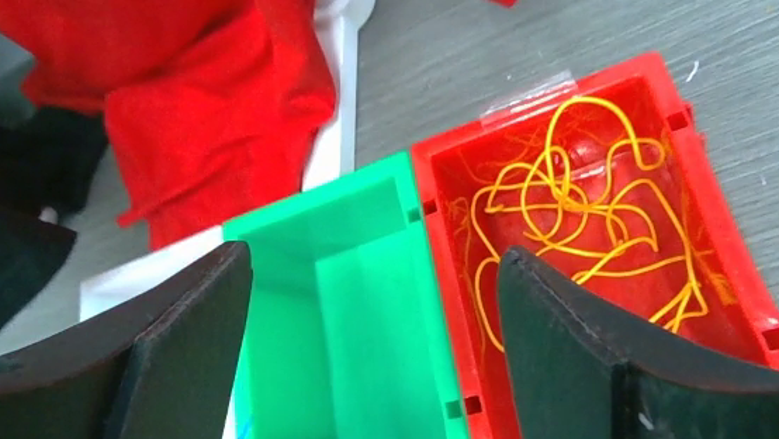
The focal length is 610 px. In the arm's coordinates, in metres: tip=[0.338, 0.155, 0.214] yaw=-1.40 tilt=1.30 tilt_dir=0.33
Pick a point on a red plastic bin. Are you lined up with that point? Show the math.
Red plastic bin: at (461, 156)
Where the gripper would land if lowered vertically: (570, 346)
Offset right in the picture ≈ -0.026 m
Offset up in the picture ≈ 0.085 m
Picture right, in the arm's axes = (cos(yaw), sin(yaw)) = (cos(-1.40), sin(-1.40)) = (0.170, -0.985)
Picture up, in the arm's axes = (-sin(yaw), cos(yaw)) = (0.985, 0.170)
Move = offset right × picture right + offset up × picture up = -0.026 × (0.170, -0.985) + 0.085 × (0.985, 0.170) = (0.079, 0.040) m
Goal = tip + move = (0.338, 0.155) + (0.079, 0.040) = (0.417, 0.195) m
Length of the move = √(0.079² + 0.040²) = 0.089 m
Lined up (within 0.02 m)? 0.089 ≥ 0.02, so no
